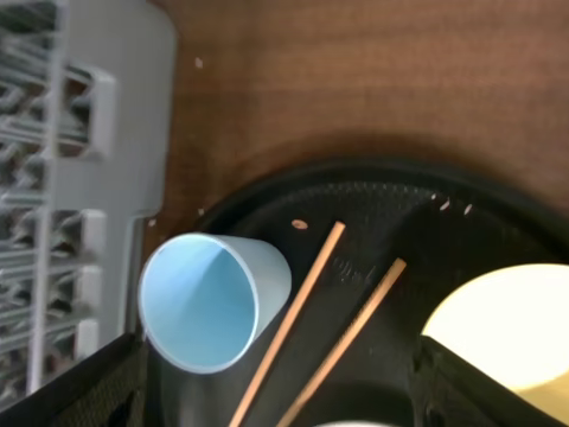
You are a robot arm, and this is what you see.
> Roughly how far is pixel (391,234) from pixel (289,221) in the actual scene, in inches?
The distance is about 2.8in.
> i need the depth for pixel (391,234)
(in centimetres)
Somewhere near 25.8cm.
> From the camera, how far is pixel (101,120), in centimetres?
Pixel (101,120) sits about 26.4cm away.
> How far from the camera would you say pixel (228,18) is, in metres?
Somewhere near 0.306m.
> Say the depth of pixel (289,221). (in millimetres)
Around 282mm.
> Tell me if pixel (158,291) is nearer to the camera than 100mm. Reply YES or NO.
NO
